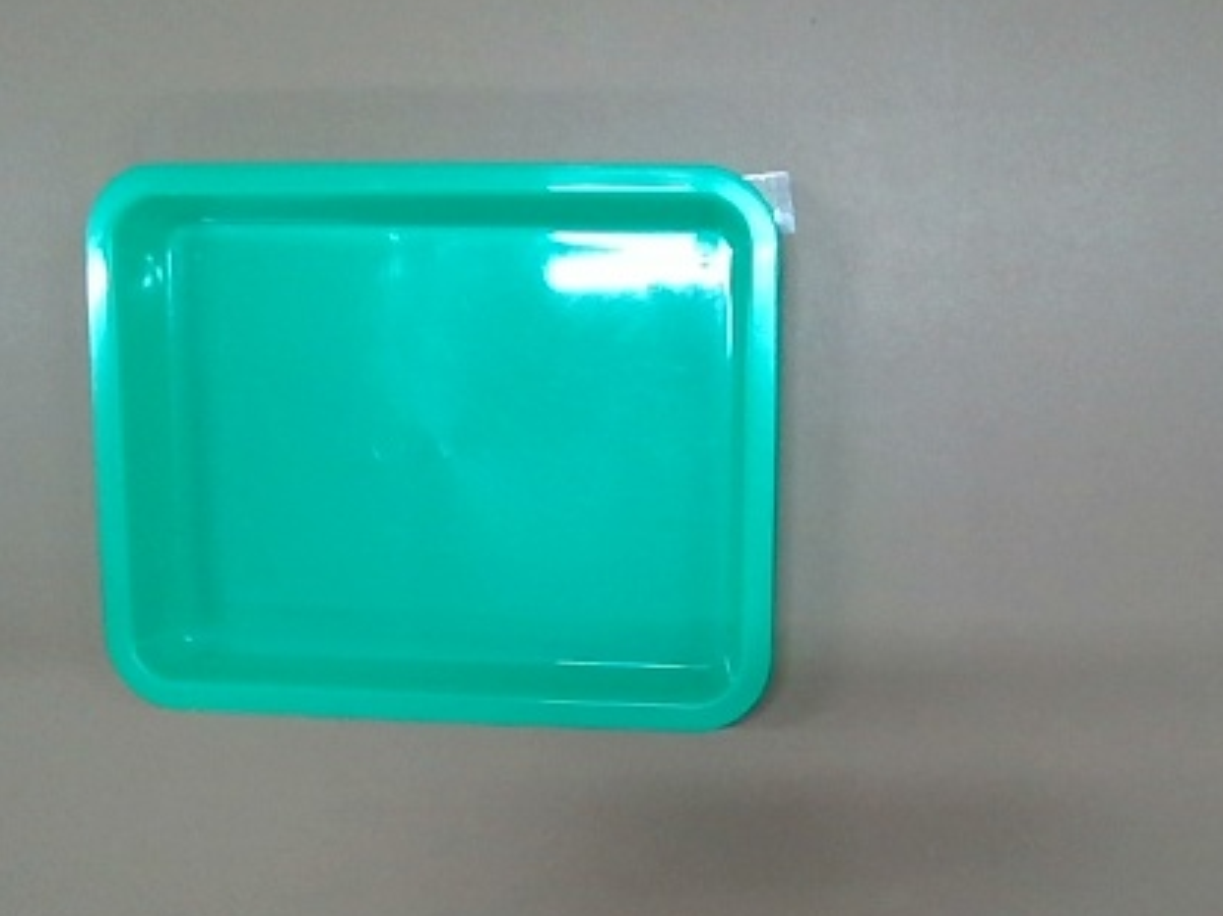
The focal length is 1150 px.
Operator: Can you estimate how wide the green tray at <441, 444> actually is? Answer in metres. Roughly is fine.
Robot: 0.33 metres
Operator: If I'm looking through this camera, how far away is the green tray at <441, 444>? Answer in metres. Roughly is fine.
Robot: 0.57 metres
